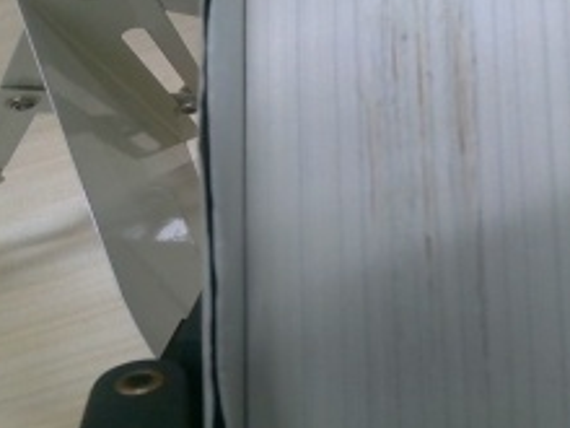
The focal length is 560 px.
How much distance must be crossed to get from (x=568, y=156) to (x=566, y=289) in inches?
0.58

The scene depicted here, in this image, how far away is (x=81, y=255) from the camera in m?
0.267

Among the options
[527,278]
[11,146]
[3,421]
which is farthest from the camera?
[3,421]

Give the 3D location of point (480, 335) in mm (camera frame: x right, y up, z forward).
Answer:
(22, -14, 61)

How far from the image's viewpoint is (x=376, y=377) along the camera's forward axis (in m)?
0.063

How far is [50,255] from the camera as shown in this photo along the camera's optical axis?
0.268 m

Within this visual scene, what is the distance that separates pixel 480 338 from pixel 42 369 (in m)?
0.246

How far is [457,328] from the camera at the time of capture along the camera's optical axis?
61 mm

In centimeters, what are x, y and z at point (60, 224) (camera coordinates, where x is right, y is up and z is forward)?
(-10.3, -0.5, 26.9)

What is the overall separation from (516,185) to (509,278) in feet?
0.034

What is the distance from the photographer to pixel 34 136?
0.906ft

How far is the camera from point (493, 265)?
61 mm

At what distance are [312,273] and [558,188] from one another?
2.9cm

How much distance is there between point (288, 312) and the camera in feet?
0.216

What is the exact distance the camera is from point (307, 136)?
0.067 meters

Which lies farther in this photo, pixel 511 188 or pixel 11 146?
pixel 11 146

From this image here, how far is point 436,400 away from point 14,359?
24.9 centimetres

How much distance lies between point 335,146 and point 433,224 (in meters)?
0.015

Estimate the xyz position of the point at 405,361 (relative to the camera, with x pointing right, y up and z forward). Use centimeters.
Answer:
(1.4, -1.7, 6.2)

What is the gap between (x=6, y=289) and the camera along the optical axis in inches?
10.50

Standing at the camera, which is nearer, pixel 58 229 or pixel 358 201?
pixel 358 201

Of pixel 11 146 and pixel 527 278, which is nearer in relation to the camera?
pixel 527 278

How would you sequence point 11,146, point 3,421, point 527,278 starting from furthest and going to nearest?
point 3,421 → point 11,146 → point 527,278
